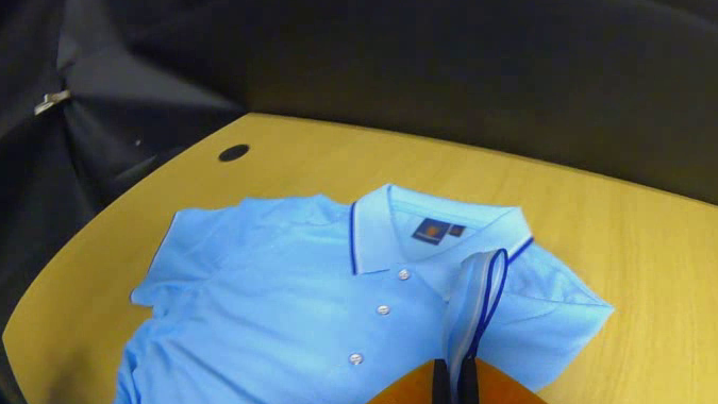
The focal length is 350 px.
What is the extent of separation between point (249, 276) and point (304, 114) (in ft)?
1.114

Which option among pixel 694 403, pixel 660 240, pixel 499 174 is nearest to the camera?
pixel 694 403

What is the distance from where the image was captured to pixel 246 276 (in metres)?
0.293

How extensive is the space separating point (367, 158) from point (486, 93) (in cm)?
17.0

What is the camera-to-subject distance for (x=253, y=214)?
14.46 inches

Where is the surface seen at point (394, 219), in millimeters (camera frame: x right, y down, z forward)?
(33, 19, 322)

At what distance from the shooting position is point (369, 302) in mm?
250

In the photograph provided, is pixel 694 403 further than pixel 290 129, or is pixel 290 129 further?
pixel 290 129

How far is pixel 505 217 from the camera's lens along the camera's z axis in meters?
0.295

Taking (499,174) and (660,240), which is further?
(499,174)

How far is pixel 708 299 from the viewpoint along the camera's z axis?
0.155 m

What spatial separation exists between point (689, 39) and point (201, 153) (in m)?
0.671

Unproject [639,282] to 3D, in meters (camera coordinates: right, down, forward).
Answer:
(0.217, 0.073, 0.196)

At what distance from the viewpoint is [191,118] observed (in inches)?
26.05

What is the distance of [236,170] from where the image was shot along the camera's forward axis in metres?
0.467

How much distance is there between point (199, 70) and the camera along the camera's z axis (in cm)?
50.2

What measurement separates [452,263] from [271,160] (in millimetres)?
310

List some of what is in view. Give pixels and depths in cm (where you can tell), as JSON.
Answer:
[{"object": "table", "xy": [705, 330], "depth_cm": 13.6}, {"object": "shirt", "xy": [268, 330], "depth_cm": 24.1}, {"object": "sleeve cuff", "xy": [474, 298]}]
